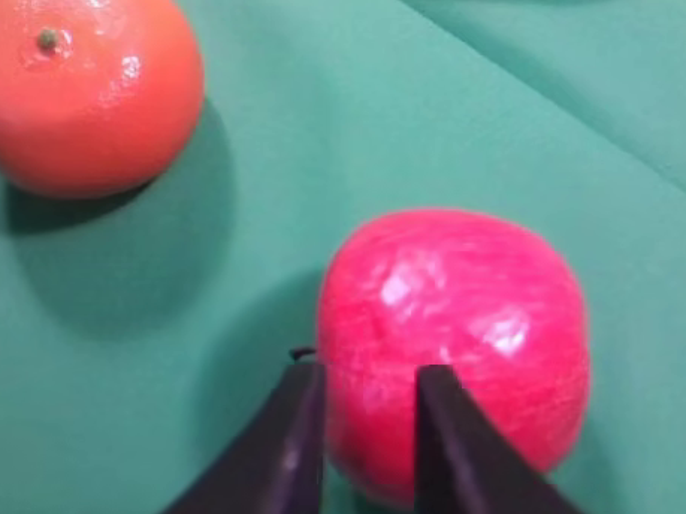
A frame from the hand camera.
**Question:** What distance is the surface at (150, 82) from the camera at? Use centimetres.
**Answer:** I'd say 20.1 cm.

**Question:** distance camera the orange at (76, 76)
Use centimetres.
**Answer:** Looks like 19.3 cm.

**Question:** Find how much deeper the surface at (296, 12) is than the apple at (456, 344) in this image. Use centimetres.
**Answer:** Depth difference is 10.1 cm.

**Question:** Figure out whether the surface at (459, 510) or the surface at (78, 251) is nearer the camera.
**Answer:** I'd say the surface at (459, 510).

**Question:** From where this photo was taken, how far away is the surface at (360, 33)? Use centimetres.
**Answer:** Estimated at 26.4 cm.

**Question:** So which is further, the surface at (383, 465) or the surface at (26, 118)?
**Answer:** I think the surface at (26, 118).

